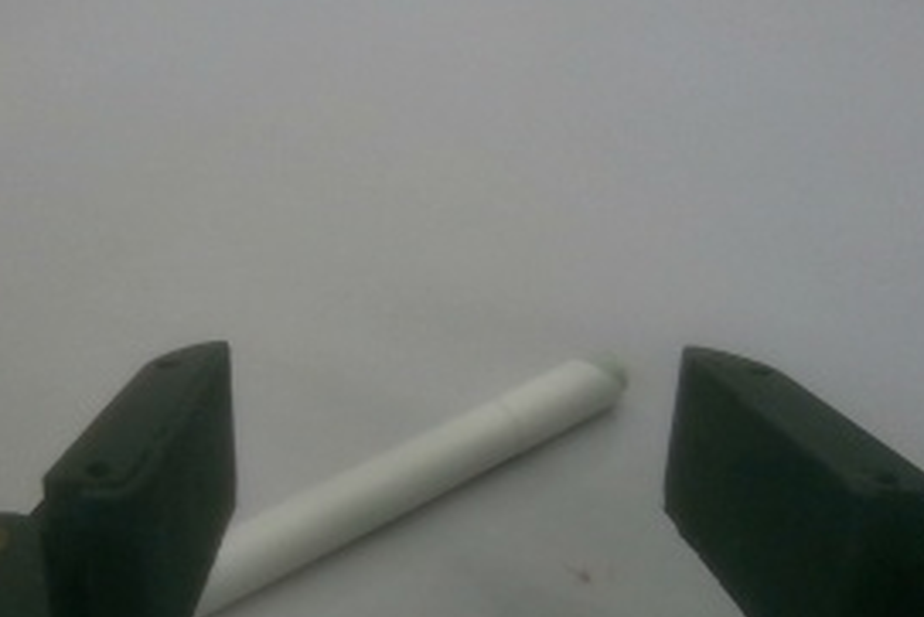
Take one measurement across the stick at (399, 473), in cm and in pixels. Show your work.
Real size ≈ 1.4 cm
Edge pixels: (388, 451), (417, 509)
Size in the image = √((417 - 388)² + (509 - 451)²) = 65 px
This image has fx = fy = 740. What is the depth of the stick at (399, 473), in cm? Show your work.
Distance from the camera = focal length × real size / size in the image = 740 × 1.4 / 65 = 15.9 cm
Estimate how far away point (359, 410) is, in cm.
17.1
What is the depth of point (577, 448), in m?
0.160
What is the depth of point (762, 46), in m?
0.250
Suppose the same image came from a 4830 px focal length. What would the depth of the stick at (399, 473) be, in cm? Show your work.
Distance from the camera = focal length × real size / size in the image = 4830 × 1.4 / 65 = 104.0 cm
